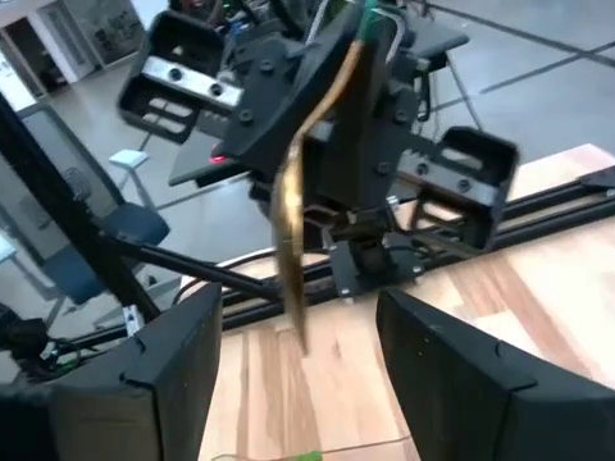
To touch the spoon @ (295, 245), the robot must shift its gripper zero centimetres to the left, one centimetre up and three centimetres forward.
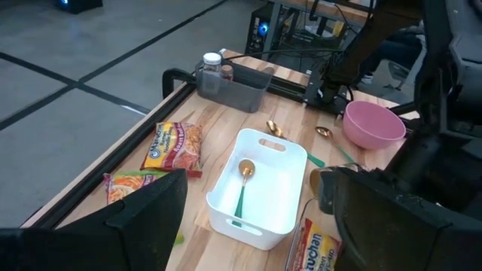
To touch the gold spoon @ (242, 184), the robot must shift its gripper one centimetre to the left, twenty centimetres down and thirty-two centimetres forward.
